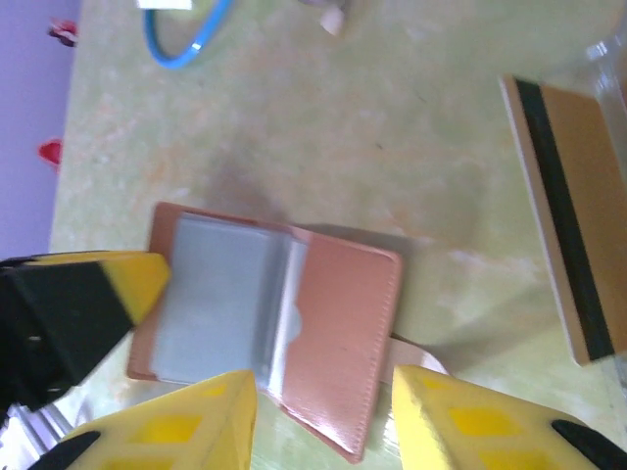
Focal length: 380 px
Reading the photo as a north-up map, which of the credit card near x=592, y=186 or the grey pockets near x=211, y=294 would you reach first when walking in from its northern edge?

The credit card.

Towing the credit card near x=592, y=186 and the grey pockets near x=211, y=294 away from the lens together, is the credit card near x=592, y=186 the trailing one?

Yes.

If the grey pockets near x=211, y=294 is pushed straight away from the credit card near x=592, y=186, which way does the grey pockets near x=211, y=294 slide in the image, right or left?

Left.

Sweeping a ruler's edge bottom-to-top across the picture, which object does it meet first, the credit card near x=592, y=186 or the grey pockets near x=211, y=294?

The grey pockets.

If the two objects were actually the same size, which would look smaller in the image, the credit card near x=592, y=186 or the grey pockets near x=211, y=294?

The grey pockets.

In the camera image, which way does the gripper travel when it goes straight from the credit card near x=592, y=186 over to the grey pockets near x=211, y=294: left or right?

Left.

